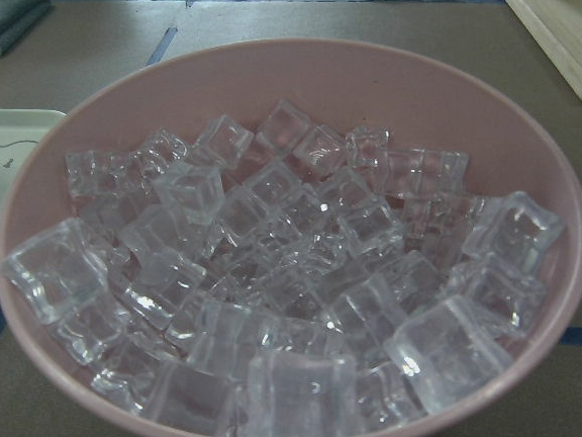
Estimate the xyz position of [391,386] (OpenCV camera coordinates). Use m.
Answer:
(0.028, 0.047, 0.133)

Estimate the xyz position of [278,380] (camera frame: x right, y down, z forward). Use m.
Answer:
(-0.003, 0.044, 0.128)

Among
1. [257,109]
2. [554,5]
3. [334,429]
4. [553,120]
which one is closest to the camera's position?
[334,429]

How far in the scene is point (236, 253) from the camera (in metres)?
0.215

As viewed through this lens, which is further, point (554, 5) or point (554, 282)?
point (554, 5)

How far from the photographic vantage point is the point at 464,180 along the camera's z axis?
215 mm

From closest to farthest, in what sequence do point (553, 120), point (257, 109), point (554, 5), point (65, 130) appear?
1. point (65, 130)
2. point (257, 109)
3. point (553, 120)
4. point (554, 5)

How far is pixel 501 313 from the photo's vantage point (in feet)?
0.485

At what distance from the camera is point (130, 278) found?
0.589 feet

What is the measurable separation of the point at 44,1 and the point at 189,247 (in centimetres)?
46.1

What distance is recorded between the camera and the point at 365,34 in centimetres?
45.1

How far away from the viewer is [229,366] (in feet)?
0.487

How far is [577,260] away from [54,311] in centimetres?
15.9

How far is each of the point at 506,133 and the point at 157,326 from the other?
0.158m

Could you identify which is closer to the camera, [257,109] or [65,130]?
[65,130]

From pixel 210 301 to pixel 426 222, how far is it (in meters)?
0.104

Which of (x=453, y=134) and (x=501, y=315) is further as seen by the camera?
(x=453, y=134)

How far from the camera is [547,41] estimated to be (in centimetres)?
40.9

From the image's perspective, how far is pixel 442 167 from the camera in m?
0.216

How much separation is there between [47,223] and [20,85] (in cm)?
29.5

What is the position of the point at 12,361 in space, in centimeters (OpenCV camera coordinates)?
(-13.4, 6.9, 22.4)

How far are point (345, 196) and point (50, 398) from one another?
16.4 centimetres

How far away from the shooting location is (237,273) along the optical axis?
212mm
